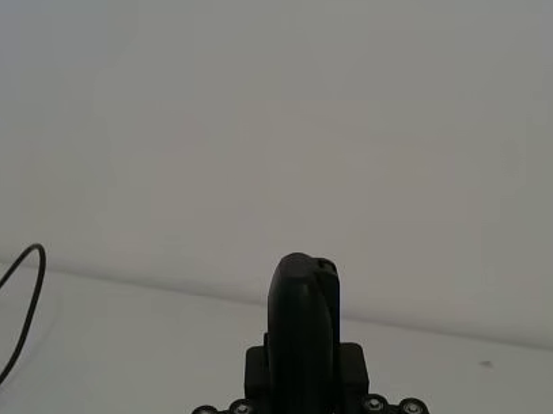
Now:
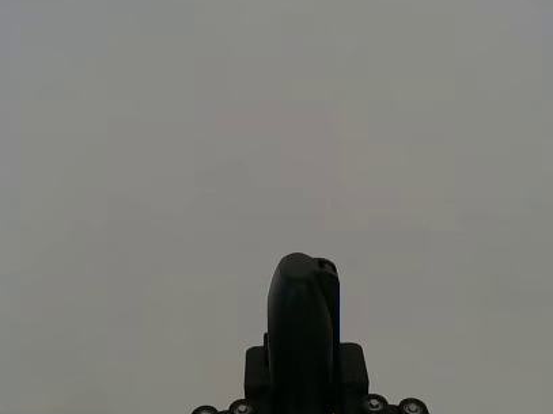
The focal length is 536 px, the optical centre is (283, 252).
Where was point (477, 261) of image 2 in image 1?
[395, 97]
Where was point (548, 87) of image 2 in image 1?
out of view
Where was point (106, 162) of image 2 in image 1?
out of view
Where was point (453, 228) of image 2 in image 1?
[377, 57]
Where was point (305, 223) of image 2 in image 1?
[219, 28]
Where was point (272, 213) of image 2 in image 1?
[183, 11]
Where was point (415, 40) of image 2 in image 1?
out of view
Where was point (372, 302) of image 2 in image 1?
[281, 128]
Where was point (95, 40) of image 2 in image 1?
out of view
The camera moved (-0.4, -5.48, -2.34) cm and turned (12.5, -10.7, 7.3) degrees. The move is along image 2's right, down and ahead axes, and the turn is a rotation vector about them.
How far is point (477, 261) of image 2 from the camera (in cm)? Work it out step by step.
In image 1: (395, 97)
Lens distortion: small
Without the rotation = (395, 97) rotated by (-12.5, 10.7, -7.3) degrees = (484, 194)
Disparity in y = 194 − 261 = -67 px
Pixels from centre = 194 − 252 = -58 px
Depth = (focal length × move down − pixels from centre × move ahead) / disparity = (536 × (-5.48) − (-58) × (-2.34)) / (-67) = (-2937.28 − 135.72) / (-67) = -3073 / (-67) = 45.9 cm
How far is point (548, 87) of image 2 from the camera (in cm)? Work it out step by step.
In image 1: out of view, so can't triangulate
Depth by eye ≈ 40.0 cm
